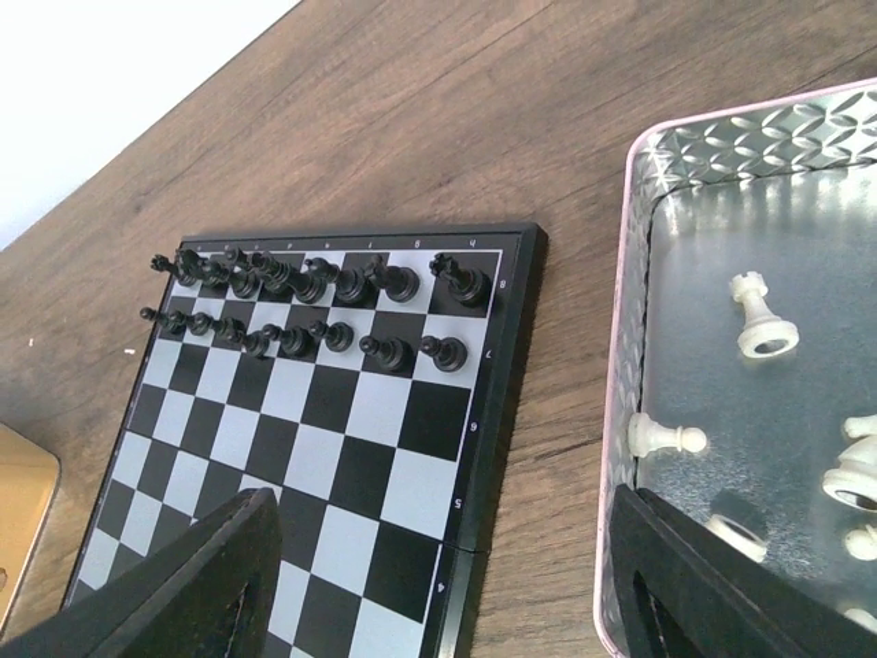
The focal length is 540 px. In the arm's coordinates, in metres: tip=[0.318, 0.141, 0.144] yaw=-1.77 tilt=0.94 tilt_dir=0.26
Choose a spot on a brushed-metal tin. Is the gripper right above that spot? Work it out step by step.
Brushed-metal tin: pixel (737, 163)
Going straight down, the gripper lands at: (585, 527)
Gap right in the picture ≈ 0.061 m
Gap up in the picture ≈ 0.127 m
Picture right, in the arm's axes = (cos(yaw), sin(yaw)) = (cos(-1.77), sin(-1.77)) = (-0.198, -0.980)
Picture up, in the arm's axes = (-sin(yaw), cos(yaw)) = (0.980, -0.198)
Move = gap right * picture right + gap up * picture up = 0.061 * (-0.198, -0.980) + 0.127 * (0.980, -0.198) = (0.112, -0.085) m
Target = tip + move = (0.318, 0.141) + (0.112, -0.085) = (0.430, 0.056) m
Length of the move = sqrt(0.112^2 + (-0.085)^2) = 0.141 m
Lined up (within 0.02 m)? 0.141 >= 0.02, so no
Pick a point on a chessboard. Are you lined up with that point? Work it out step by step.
Chessboard: pixel (339, 370)
Going straight down, the gripper lands at: (585, 527)
Gap right in the picture ≈ -0.129 m
Gap up in the picture ≈ 0.076 m
Picture right, in the arm's axes = (cos(yaw), sin(yaw)) = (cos(-1.77), sin(-1.77)) = (-0.198, -0.980)
Picture up, in the arm's axes = (-sin(yaw), cos(yaw)) = (0.980, -0.198)
Move = gap right * picture right + gap up * picture up = -0.129 * (-0.198, -0.980) + 0.076 * (0.980, -0.198) = (0.100, 0.111) m
Target = tip + move = (0.318, 0.141) + (0.100, 0.111) = (0.418, 0.252) m
Length of the move = sqrt(0.100^2 + 0.111^2) = 0.149 m
Lined up (within 0.02 m)? 0.149 >= 0.02, so no
